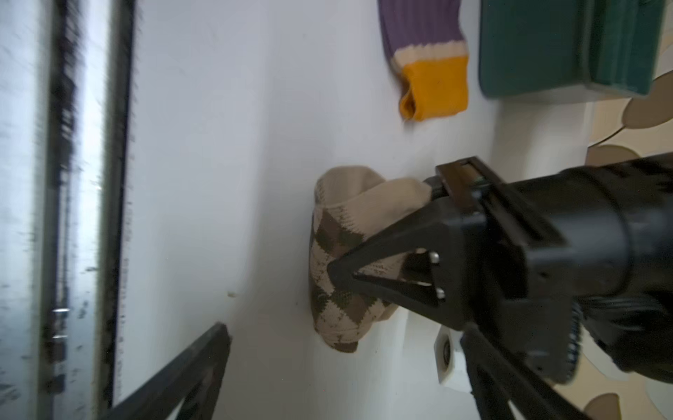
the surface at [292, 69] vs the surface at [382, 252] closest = surface at [382, 252]
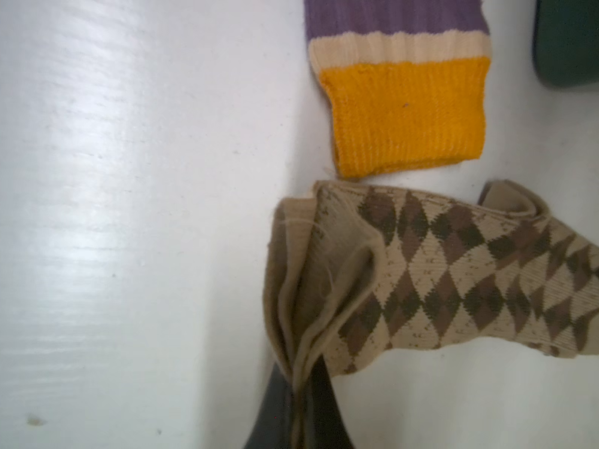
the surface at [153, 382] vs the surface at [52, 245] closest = surface at [52, 245]
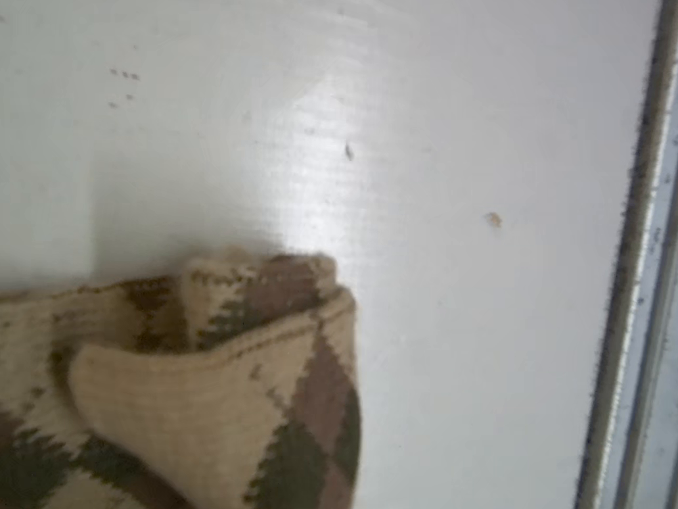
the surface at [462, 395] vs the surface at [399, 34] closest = surface at [399, 34]
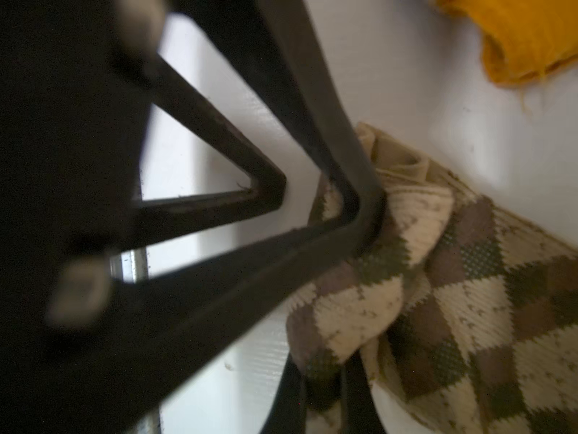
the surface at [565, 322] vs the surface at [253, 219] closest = surface at [565, 322]
